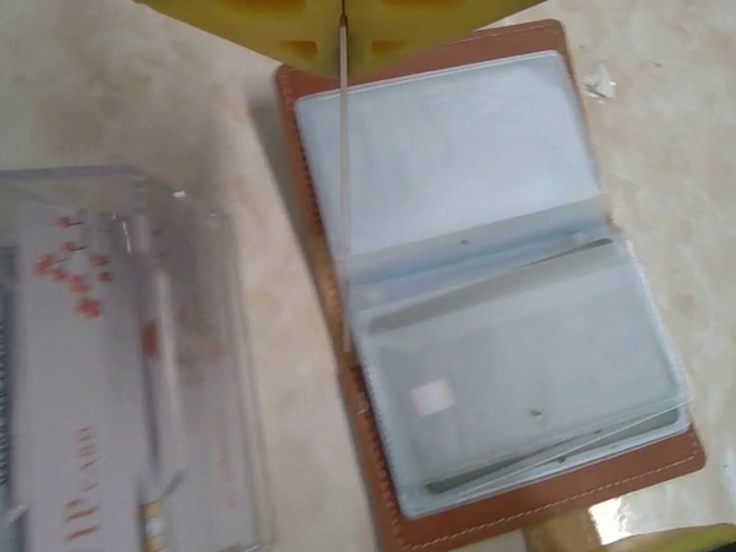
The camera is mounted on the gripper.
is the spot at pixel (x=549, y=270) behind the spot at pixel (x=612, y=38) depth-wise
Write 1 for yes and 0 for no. 0
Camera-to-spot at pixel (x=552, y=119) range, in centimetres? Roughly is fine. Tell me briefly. Roughly 18 centimetres from the viewpoint.
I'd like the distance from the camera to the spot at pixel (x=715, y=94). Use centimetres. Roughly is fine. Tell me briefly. It's about 21 centimetres away.
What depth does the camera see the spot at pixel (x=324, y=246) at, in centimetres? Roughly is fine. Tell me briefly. 18 centimetres, roughly.
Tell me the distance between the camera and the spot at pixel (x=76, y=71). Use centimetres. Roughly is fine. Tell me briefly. The depth is 19 centimetres.
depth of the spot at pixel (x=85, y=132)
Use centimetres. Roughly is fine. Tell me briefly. Roughly 18 centimetres from the viewpoint.
